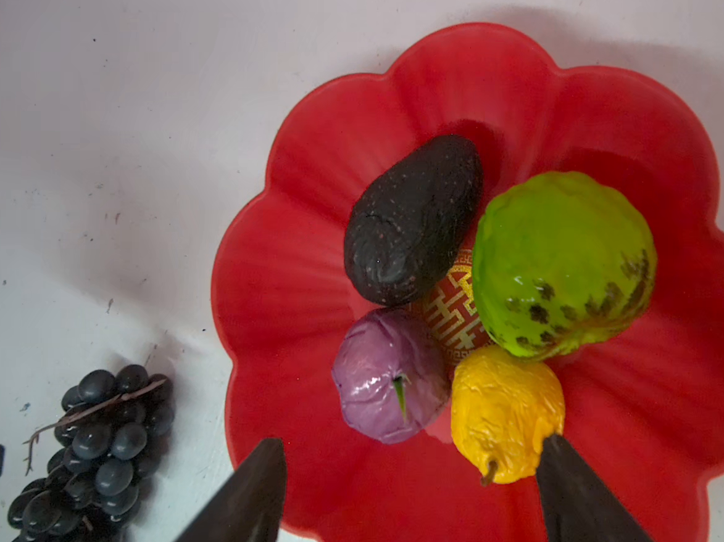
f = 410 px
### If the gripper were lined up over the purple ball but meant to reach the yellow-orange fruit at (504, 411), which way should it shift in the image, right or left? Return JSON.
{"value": "right"}

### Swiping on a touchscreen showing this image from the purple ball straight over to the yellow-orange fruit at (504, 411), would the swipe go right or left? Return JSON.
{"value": "right"}

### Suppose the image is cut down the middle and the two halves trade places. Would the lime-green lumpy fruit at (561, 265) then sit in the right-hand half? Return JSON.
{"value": "no"}

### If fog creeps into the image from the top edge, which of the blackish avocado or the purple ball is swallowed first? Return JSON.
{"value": "the blackish avocado"}

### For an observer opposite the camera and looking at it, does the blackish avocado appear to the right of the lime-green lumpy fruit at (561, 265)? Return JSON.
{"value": "yes"}

